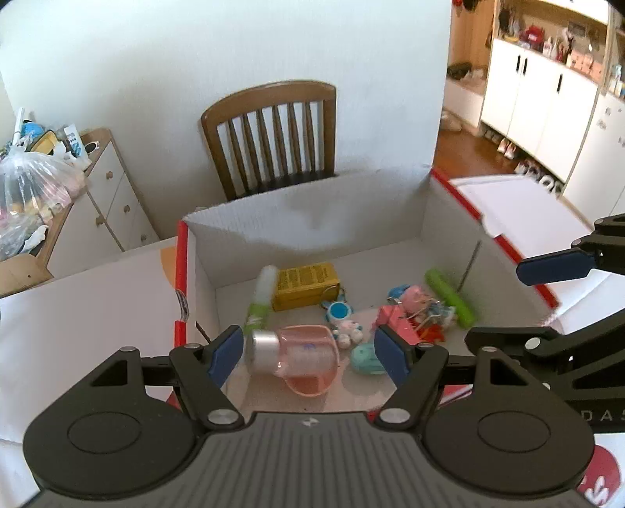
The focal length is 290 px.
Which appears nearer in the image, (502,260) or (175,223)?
(502,260)

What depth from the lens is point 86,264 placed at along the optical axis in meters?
0.511

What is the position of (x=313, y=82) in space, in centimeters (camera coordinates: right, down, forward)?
(1.2, -57.6, 82.0)

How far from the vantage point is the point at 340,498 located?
36 millimetres

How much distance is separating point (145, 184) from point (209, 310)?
34.48 inches

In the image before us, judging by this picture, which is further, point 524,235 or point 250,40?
point 250,40

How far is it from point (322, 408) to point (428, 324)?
0.126 metres

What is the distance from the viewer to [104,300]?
0.325 meters

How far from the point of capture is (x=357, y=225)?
1.081 feet

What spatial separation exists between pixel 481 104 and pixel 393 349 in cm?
271.1

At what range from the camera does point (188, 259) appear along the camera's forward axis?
23.7cm

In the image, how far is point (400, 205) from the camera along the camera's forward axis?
1.065 ft

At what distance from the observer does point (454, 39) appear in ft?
6.374

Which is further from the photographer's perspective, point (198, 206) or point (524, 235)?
point (198, 206)

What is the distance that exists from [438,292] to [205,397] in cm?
28.7

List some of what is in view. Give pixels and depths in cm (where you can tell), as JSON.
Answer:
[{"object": "green tube", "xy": [449, 299], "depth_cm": 28.5}, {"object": "white-and-green tube", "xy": [262, 301]}, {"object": "open cardboard box", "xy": [313, 219], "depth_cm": 30.8}, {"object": "yellow carton", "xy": [307, 285], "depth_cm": 29.2}, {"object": "pink bottle", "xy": [305, 356], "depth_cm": 22.3}]

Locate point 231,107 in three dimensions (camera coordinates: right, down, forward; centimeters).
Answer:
(-24.0, -46.9, 78.4)

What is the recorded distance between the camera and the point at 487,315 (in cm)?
25.6
